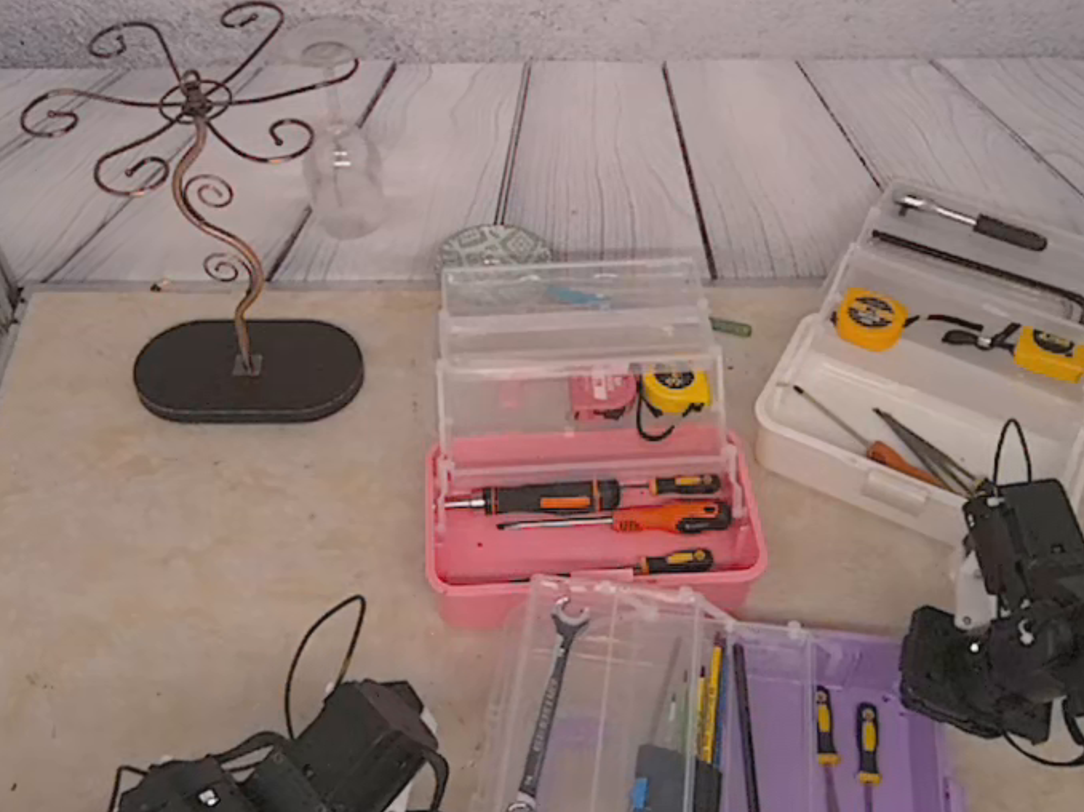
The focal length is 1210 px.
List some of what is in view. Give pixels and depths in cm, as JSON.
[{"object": "pink toolbox with clear lid", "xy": [581, 429], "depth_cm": 102.9}, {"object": "yellow tape measure", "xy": [1054, 355], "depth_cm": 104.9}, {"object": "orange handle screwdriver", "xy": [641, 517], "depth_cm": 103.5}, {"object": "brown metal jewelry stand", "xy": [235, 371], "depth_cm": 114.4}, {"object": "black silver ratchet tool", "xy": [912, 199], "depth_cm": 113.6}, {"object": "yellow tape measure", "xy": [870, 320], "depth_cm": 107.4}]
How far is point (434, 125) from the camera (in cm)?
112.8
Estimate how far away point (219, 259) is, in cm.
104.7
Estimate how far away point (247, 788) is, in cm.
63.6
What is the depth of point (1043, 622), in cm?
65.8
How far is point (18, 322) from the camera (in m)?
1.23
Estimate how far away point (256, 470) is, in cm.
109.3
